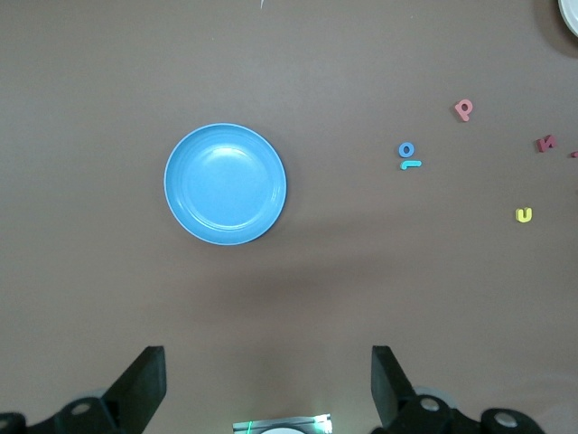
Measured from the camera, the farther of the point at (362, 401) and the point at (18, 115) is the point at (362, 401).
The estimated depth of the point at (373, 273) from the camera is 0.62m.
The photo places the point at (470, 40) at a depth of 0.54m.
